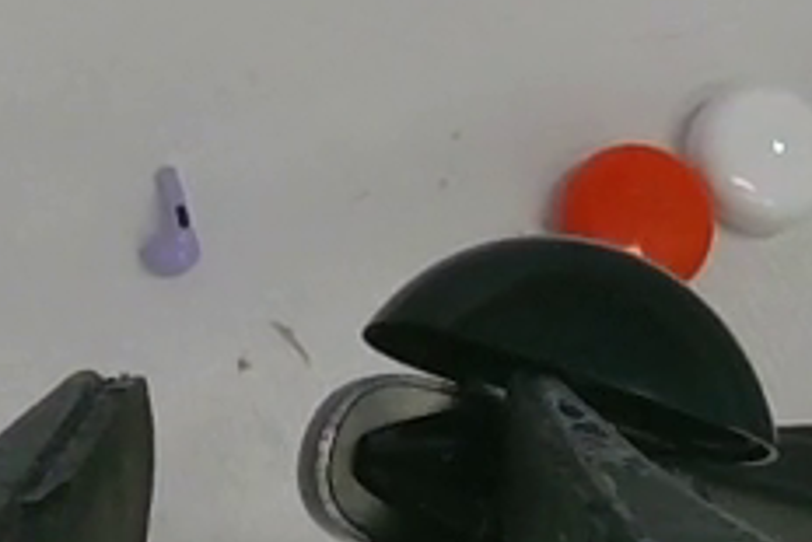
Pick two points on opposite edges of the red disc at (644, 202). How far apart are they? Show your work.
Actual span ~ 4.8 cm
Opposite edges: (571, 175), (715, 228)
Span in pixels = sqrt((715 - 571)**2 + (228 - 175)**2) = 153 px
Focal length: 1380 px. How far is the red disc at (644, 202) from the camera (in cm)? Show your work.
Depth = focal length * actual span / span in pixels = 1380 * 4.8 / 153 = 43.3 cm
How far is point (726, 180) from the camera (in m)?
0.433
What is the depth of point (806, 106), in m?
0.443
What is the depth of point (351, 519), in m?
0.156
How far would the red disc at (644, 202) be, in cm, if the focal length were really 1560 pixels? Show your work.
Depth = focal length * actual span / span in pixels = 1560 * 4.8 / 153 = 48.9 cm
